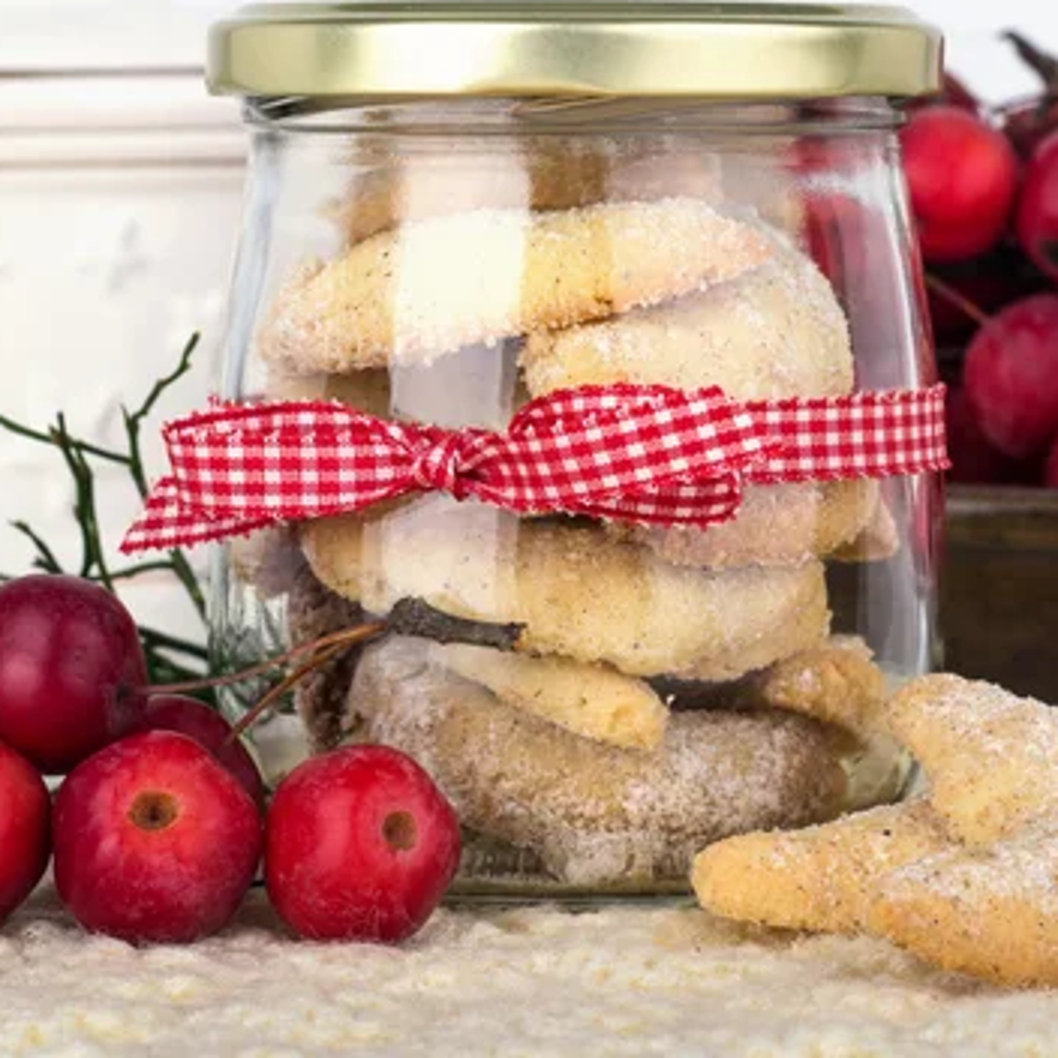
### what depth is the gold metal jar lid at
The distance between the lens and the gold metal jar lid is 44.4 centimetres.

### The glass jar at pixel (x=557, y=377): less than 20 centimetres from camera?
No

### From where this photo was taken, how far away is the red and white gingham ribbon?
Measured from the camera, the red and white gingham ribbon is 44.3 centimetres away.

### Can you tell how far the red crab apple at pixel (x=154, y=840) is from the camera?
Seen from the camera, the red crab apple at pixel (x=154, y=840) lies at a depth of 44.1 centimetres.

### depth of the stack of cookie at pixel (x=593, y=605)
From where the picture was taken, the stack of cookie at pixel (x=593, y=605) is about 44.6 centimetres away.

